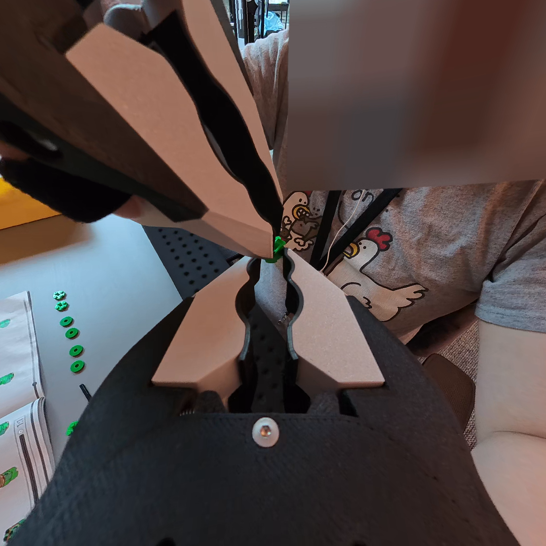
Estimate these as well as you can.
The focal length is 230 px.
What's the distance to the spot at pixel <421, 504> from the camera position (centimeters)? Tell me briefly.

Estimated at 4.1 cm.

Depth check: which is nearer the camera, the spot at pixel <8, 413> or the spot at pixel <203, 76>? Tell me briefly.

The spot at pixel <203, 76>, it seems.

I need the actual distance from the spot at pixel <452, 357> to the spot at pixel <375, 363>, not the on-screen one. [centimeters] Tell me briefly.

~140.5 cm

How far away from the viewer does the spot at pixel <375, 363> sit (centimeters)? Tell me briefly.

Around 6.9 cm.

